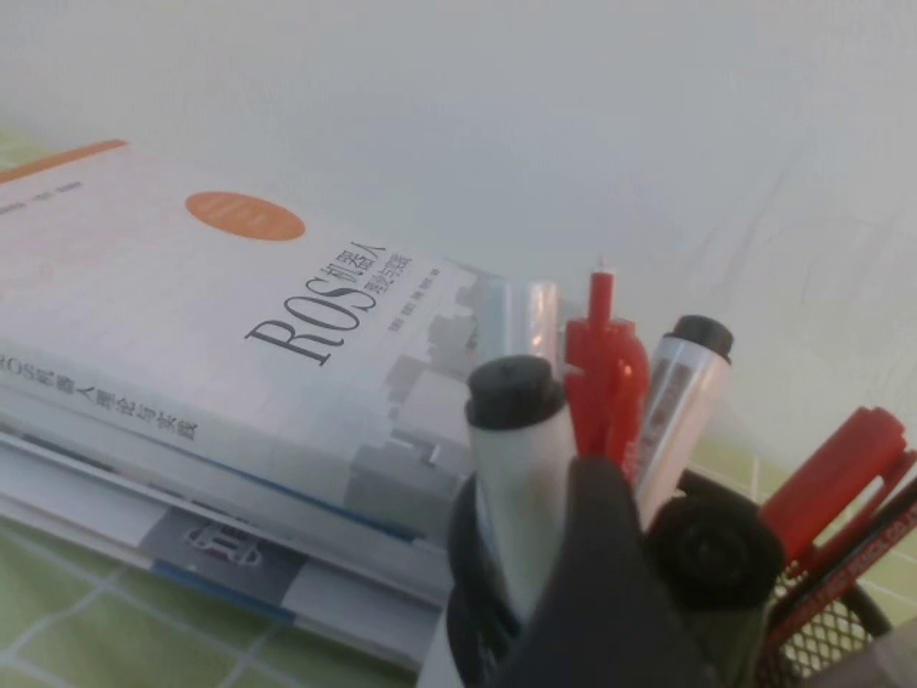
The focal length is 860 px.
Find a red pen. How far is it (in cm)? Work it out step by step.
Pixel: (606, 386)
Edge pixels: (572, 370), (648, 372)
Apparent size = √((648 − 572)² + (372 − 370)²) = 76 px
Actual size ≈ 1.3 cm
Distance from the camera = focal length × actual size / apparent size = 860 × 1.3 / 76 = 14.7 cm
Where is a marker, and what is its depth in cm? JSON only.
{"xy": [692, 371], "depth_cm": 18.6}
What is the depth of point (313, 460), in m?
0.243
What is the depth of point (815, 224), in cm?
42.0
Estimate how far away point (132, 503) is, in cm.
25.5
